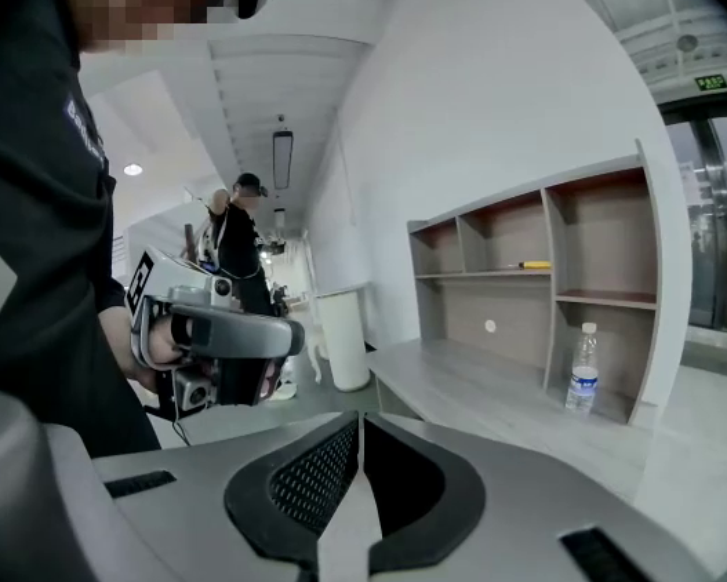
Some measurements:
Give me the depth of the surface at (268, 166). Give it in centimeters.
246.1 cm

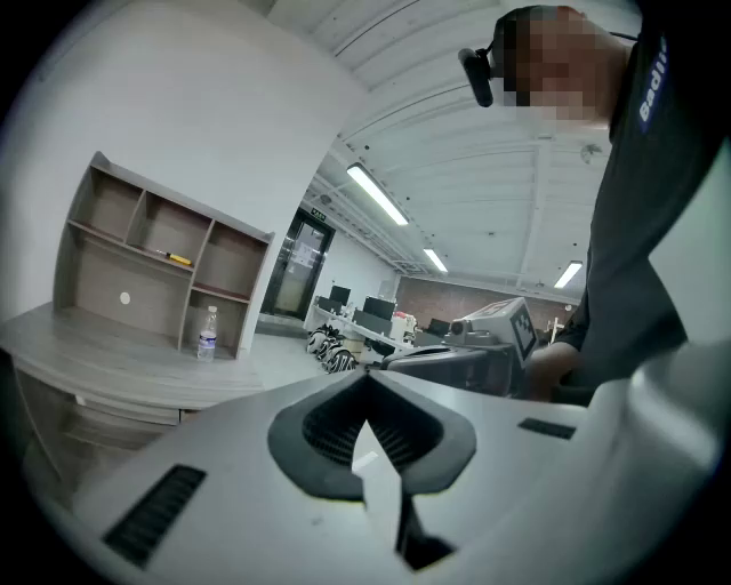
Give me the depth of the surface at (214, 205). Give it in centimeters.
55.6 cm

